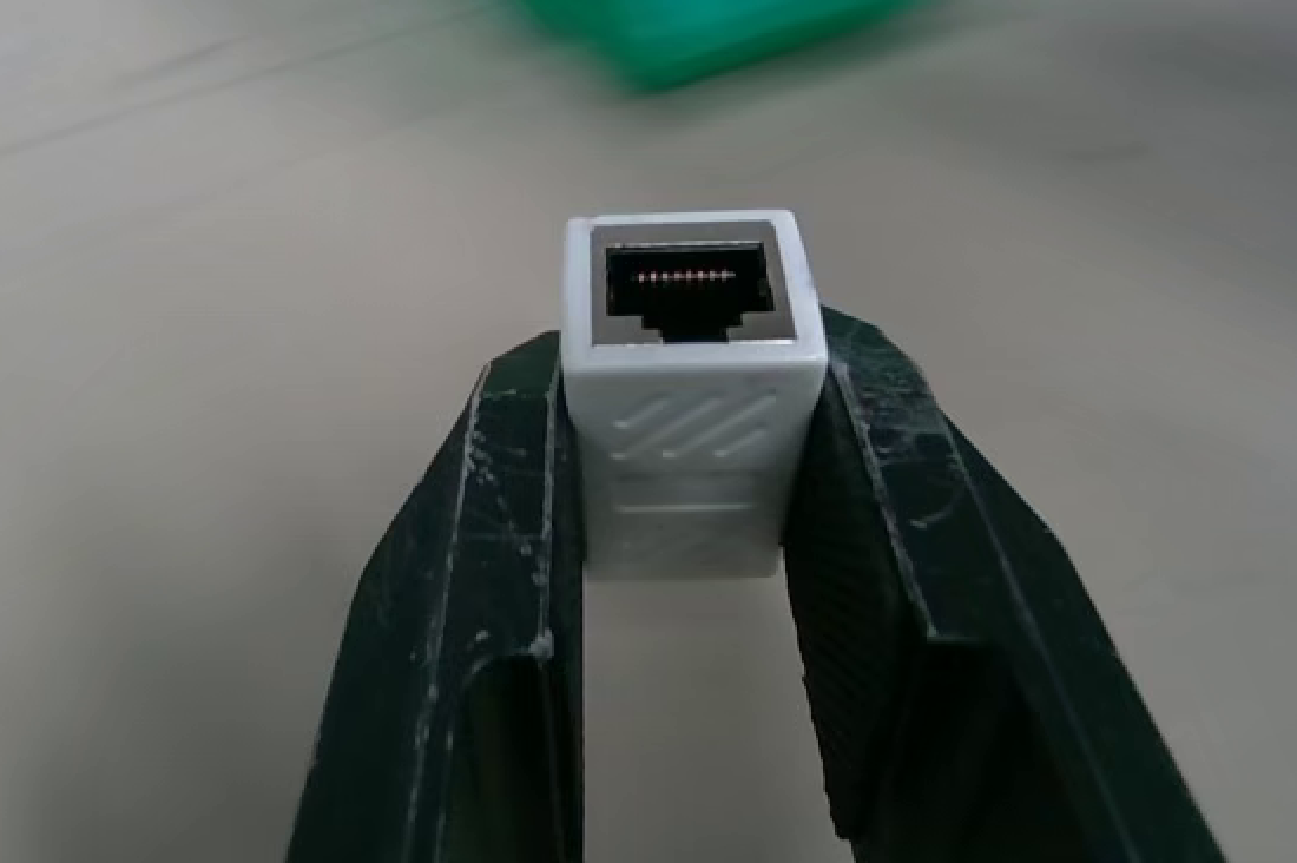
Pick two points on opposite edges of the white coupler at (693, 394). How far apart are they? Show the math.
Physical size ≈ 2.0 cm
Edges: (567, 397), (822, 392)
Size in pixels = √((822 − 567)² + (397 − 392)²) = 255 px
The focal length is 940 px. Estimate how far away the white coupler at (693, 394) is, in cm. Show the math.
Distance from the camera = focal length × physical size ÷ size in pixels = 940 × 2.0 ÷ 255 = 7.4 cm
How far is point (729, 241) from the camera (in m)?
0.082
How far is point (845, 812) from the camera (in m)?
0.068
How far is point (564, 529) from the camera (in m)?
0.067
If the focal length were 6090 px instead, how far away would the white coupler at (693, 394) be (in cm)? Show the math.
Distance from the camera = focal length × physical size ÷ size in pixels = 6090 × 2.0 ÷ 255 = 47.8 cm
